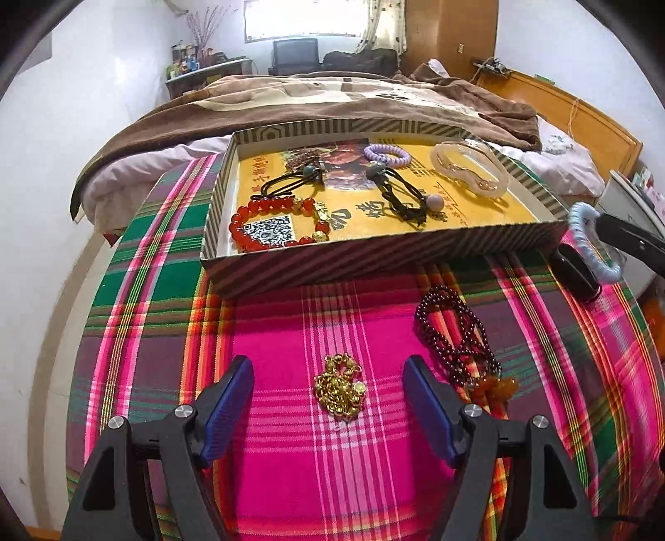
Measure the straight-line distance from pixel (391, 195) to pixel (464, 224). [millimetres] 67 mm
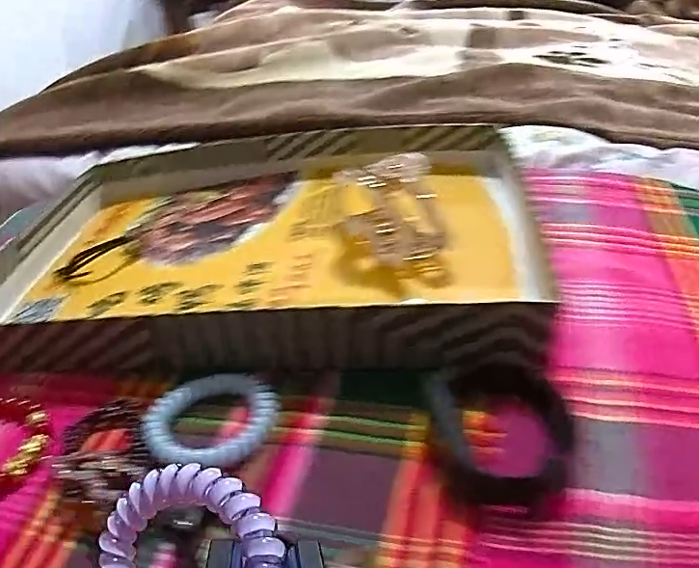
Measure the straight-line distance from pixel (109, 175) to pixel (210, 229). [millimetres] 146 mm
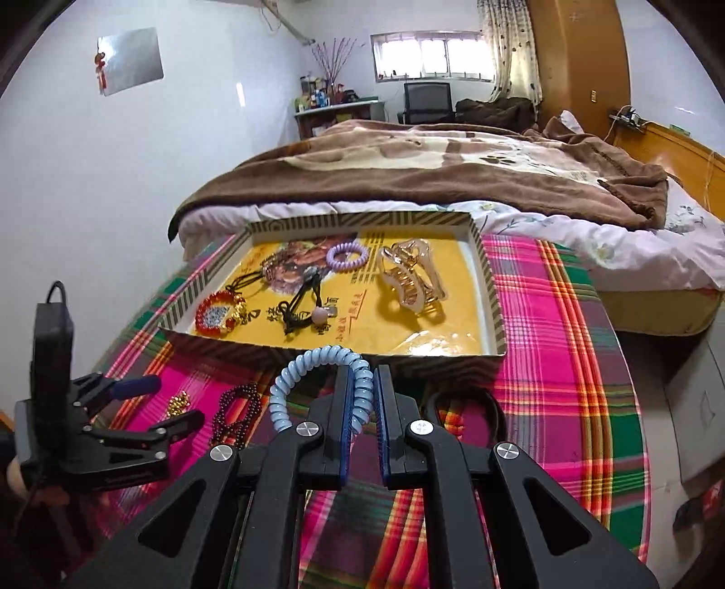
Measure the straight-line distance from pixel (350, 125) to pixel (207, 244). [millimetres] 1327 mm
